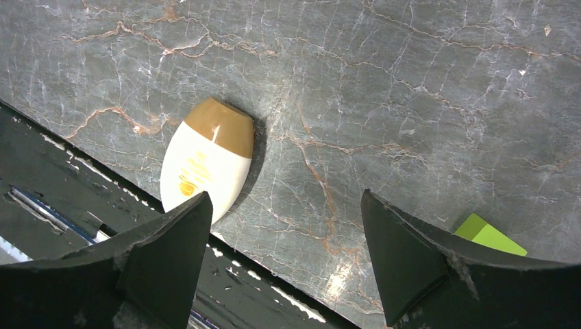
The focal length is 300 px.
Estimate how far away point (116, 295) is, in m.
0.067
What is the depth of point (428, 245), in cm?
8.1
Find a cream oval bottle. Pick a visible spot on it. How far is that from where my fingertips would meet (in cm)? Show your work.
Where the fingertips would meet: at (285, 198), depth ≈ 15.0 cm
Cream oval bottle: at (208, 153), depth ≈ 19.7 cm
Forward = object depth − fingertip depth = 19.7 − 15.0 = 4.7 cm
Right of the fingertips ≈ -5.2 cm
Down from the fingertips ≈ -2.4 cm
Straight-line distance = √(forward² + right² + down²) = √(4.7² + (-5.2)² + (-2.4)²) = 7.4 cm
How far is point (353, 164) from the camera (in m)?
0.199
